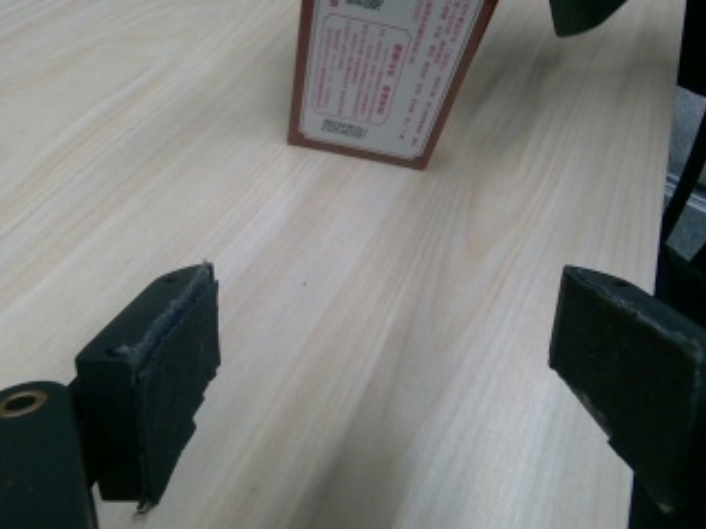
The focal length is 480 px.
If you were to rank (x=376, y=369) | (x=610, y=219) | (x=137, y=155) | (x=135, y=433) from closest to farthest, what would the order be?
(x=135, y=433)
(x=376, y=369)
(x=137, y=155)
(x=610, y=219)

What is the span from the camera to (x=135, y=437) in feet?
0.200

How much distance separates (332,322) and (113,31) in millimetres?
173

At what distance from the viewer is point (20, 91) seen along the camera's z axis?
0.186m

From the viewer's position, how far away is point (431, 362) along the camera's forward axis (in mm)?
152

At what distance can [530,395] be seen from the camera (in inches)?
5.98

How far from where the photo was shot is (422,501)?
0.129 m

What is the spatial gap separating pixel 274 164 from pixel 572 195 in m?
0.127

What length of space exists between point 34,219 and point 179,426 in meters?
0.121

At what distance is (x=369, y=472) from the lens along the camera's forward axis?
0.131m

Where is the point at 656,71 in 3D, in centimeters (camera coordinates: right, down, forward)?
(17.5, -11.1, 27.7)

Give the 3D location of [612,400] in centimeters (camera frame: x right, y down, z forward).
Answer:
(4.4, 2.3, 8.1)

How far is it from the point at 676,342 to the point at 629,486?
0.098m

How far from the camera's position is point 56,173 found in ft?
0.551

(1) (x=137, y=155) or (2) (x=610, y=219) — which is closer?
(1) (x=137, y=155)

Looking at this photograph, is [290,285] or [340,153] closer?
[290,285]

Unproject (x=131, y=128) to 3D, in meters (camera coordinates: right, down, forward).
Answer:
(-0.087, -0.053, 0.185)

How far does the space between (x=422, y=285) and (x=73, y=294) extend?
112 millimetres

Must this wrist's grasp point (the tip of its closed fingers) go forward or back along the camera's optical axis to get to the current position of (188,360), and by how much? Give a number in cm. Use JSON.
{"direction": "back", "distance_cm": 3.6}

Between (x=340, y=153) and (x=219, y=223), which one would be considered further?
(x=340, y=153)

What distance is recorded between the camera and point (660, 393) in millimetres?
70

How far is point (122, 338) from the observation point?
0.212 ft

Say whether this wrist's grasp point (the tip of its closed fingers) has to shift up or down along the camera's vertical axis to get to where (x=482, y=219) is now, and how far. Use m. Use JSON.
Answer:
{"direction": "up", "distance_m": 0.025}

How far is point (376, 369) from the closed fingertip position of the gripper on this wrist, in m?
0.042

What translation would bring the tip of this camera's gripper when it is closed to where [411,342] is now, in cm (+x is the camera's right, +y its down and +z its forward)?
(1.1, 1.8, 4.1)

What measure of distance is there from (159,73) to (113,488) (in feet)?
0.619

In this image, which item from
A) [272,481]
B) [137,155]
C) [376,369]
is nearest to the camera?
[272,481]
